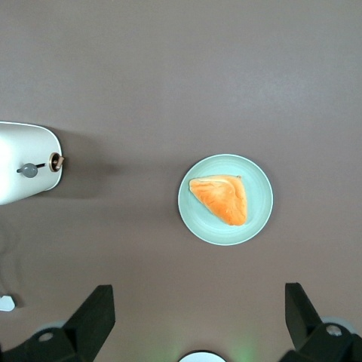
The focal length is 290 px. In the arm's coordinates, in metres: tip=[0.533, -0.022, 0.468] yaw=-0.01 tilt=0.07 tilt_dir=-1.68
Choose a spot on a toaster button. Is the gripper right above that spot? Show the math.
Toaster button: pixel (30, 170)
Spot straight below the gripper: (218, 162)
Error right in the image ≈ -0.304 m
Error up in the image ≈ 0.012 m, after correcting for the viewing angle (in raw pixels, the point is below the landing spot)
Image right, in the arm's axes = (cos(yaw), sin(yaw)) = (cos(-0.01), sin(-0.01)) = (1.000, -0.010)
Image up, in the arm's axes = (-sin(yaw), cos(yaw)) = (0.010, 1.000)
Move = error right · image right + error up · image up = -0.304 · (1.000, -0.010) + 0.012 · (0.010, 1.000) = (-0.304, 0.015) m
New position = tip + move = (0.533, -0.022) + (-0.304, 0.015) = (0.229, -0.007) m
Distance to move = √((-0.304)² + 0.015²) = 0.304 m
Lined up (within 0.02 m)? 0.304 ≥ 0.02, so no
